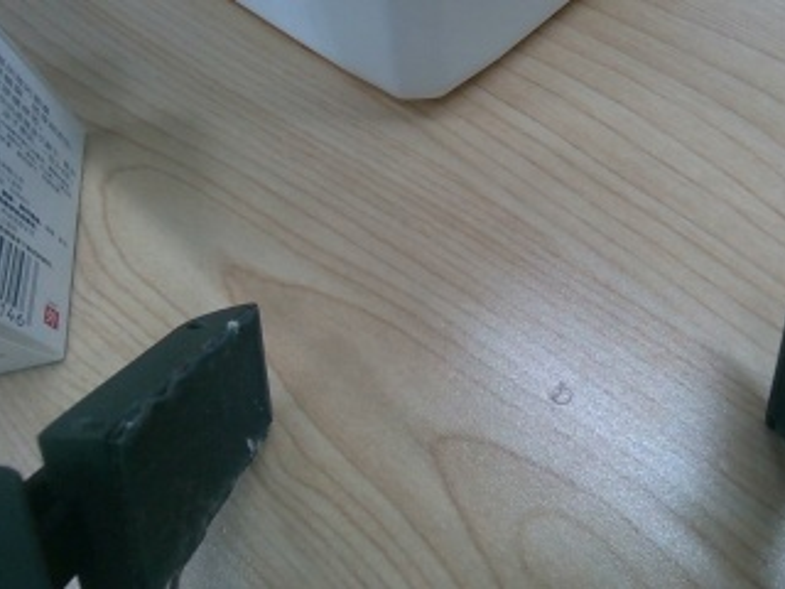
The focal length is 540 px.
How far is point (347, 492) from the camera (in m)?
0.093
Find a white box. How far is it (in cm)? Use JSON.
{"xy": [18, 136], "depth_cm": 10.4}
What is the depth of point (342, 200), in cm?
12.1
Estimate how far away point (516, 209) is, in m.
0.119
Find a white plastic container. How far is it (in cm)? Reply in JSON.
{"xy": [415, 45], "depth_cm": 10.4}
